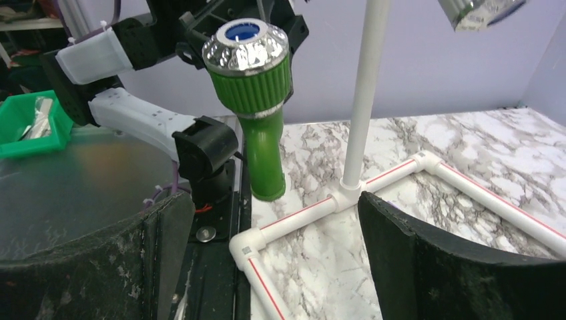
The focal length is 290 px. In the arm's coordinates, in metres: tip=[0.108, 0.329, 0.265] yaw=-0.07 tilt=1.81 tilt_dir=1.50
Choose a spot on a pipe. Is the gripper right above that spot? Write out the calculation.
Pipe: at (372, 17)
Going straight down, the gripper lands: below the picture
Offset right in the picture ≈ 0.098 m
Offset up in the picture ≈ 0.226 m
Picture right, in the arm's axes = (cos(yaw), sin(yaw)) = (cos(-0.07), sin(-0.07)) = (0.998, -0.070)
Picture up, in the arm's axes = (-sin(yaw), cos(yaw)) = (0.070, 0.998)
Move = offset right × picture right + offset up × picture up = 0.098 × (0.998, -0.070) + 0.226 × (0.070, 0.998) = (0.114, 0.219) m
Target = tip + move = (0.108, 0.329) + (0.114, 0.219) = (0.222, 0.548) m
Length of the move = √(0.114² + 0.219²) = 0.247 m
Lined up (within 0.02 m)? 0.247 ≥ 0.02, so no
